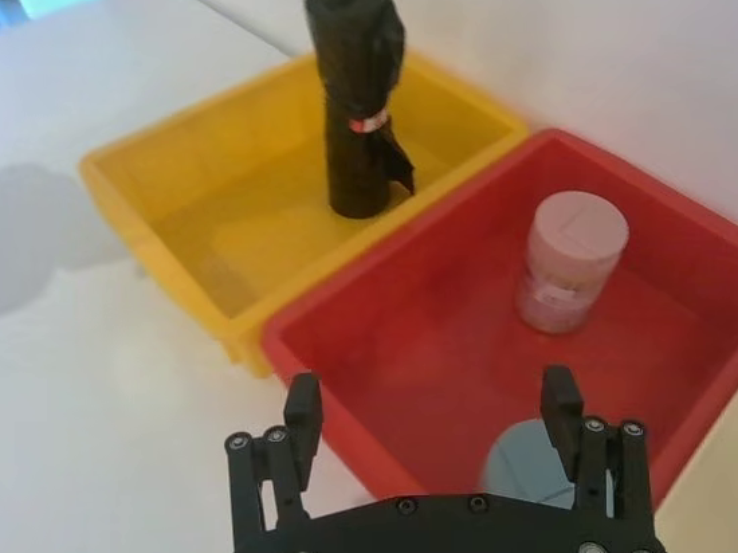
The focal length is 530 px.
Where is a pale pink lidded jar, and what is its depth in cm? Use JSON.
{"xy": [569, 266], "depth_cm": 27.6}
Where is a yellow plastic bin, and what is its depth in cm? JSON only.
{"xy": [235, 239], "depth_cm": 37.6}
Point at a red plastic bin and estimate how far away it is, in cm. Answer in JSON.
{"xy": [422, 352], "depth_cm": 32.4}
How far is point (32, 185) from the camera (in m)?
0.406
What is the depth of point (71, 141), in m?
0.438
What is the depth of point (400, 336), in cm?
32.9
